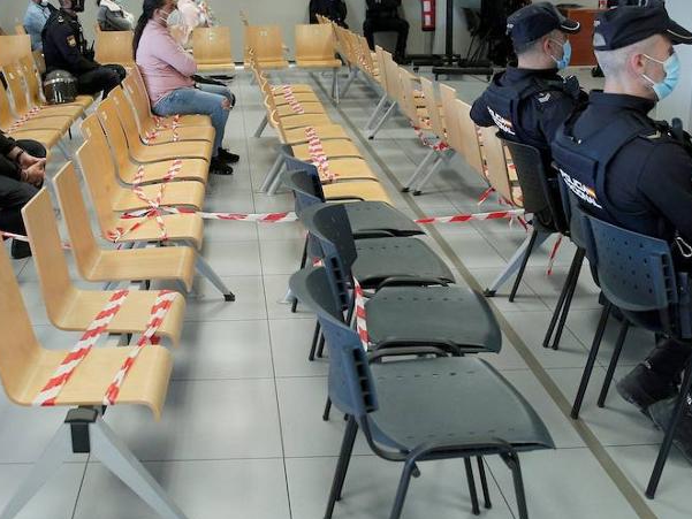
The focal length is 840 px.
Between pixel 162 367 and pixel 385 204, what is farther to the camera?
pixel 385 204

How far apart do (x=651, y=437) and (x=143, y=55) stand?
15.8ft

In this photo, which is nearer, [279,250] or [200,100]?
[279,250]

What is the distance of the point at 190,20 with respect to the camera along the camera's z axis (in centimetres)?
981

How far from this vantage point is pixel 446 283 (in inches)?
134

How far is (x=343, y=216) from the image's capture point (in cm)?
312

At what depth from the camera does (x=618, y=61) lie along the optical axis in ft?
9.85

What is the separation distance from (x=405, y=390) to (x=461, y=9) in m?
13.1

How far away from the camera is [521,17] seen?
13.2 feet

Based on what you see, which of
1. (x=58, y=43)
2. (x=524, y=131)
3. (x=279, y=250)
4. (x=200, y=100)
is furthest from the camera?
(x=58, y=43)

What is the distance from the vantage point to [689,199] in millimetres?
2788

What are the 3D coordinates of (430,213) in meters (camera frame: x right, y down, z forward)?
(0.55, -0.32, 5.85)

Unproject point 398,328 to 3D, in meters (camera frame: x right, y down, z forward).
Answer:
(0.17, 0.23, 2.95)

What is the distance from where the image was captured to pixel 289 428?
3.21 metres

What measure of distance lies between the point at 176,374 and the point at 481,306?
1.34 m

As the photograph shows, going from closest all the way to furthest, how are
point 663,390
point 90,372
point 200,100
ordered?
point 90,372
point 663,390
point 200,100

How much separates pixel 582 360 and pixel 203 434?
1701 millimetres

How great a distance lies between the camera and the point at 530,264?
496cm

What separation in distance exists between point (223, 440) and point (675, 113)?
16.6ft

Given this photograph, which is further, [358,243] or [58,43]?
[58,43]

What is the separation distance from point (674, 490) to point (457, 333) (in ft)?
2.76

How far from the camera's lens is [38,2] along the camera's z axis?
9523 mm

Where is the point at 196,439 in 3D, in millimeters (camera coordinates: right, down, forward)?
(-563, 672, 3109)
